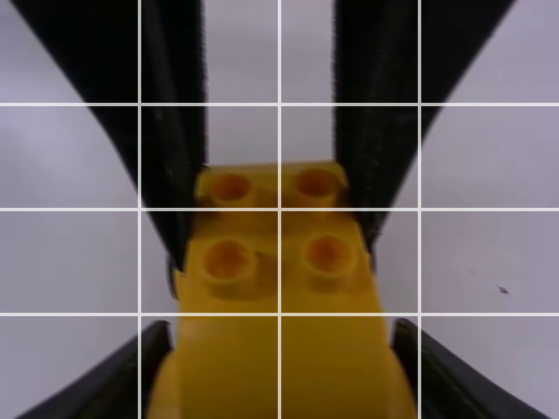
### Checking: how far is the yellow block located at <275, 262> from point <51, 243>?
It comes to 11.2 cm.

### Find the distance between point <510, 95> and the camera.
Looks like 19.9 cm.

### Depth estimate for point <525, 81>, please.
About 20.9 cm from the camera.

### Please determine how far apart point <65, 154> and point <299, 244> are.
Close to 15.0 cm.

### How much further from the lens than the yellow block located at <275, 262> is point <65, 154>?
About 10.2 cm further away.

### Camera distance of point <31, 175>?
15.3 cm.

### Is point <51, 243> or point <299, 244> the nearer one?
Point <299, 244>.

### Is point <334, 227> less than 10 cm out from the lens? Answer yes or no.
Yes

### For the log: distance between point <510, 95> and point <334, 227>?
Around 19.6 cm.

